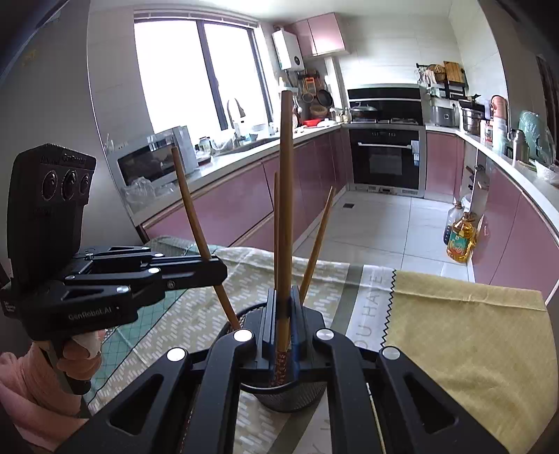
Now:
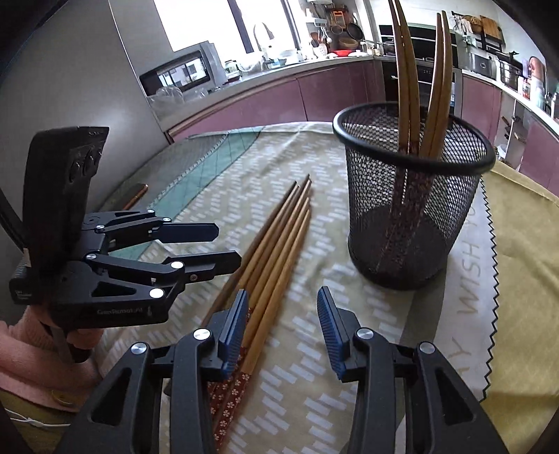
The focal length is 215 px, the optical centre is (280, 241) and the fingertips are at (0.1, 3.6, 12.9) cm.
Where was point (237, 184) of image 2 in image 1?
[189, 314]
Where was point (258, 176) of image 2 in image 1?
[204, 309]
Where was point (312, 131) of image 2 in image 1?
[249, 264]
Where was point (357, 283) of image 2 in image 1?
[254, 405]
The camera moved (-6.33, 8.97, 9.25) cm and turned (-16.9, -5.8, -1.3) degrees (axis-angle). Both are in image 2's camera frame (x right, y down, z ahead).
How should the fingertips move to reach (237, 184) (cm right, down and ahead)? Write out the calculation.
In image 1: (189, 314)
Lens distortion: too large to triangulate
Depth by eye ~ 26.1 cm
Right of the camera ~ -5.5 cm
Down from the camera ~ -7.2 cm
From the fingertips = (right, down, depth) - fingertips = (-5.5, -7.2, 26.1) - (0.1, 3.6, 12.9) = (-5.6, -10.8, 13.2) cm
Would closing now pinch that exact spot? no
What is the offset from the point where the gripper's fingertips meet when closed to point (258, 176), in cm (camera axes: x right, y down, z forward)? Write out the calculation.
In image 1: (204, 309)
Lens distortion: too large to triangulate
Depth by eye ~ 26.0 cm
Right of the camera ~ -2.8 cm
Down from the camera ~ -8.2 cm
From the fingertips = (right, down, depth) - fingertips = (-2.8, -8.2, 26.0) - (0.1, 3.6, 12.9) = (-2.9, -11.8, 13.1) cm
Would closing now pinch that exact spot? no
